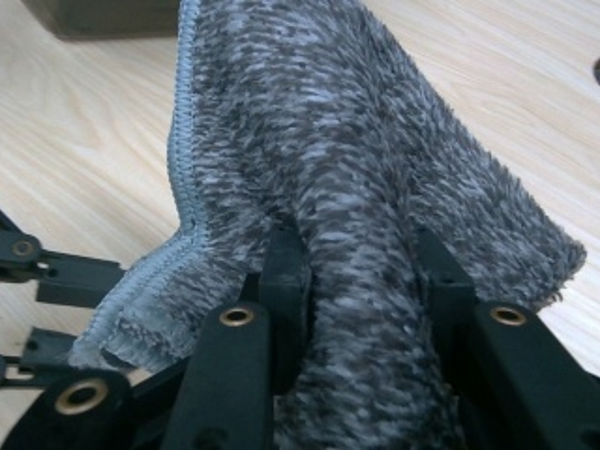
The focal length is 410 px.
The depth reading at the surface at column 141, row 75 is 30 cm.
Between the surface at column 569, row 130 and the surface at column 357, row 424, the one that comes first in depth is the surface at column 357, row 424.
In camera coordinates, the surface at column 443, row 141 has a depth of 13 cm.
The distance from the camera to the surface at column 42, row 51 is 31 cm.
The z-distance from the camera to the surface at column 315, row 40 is 11 cm.
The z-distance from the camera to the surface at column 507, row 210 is 13 cm.
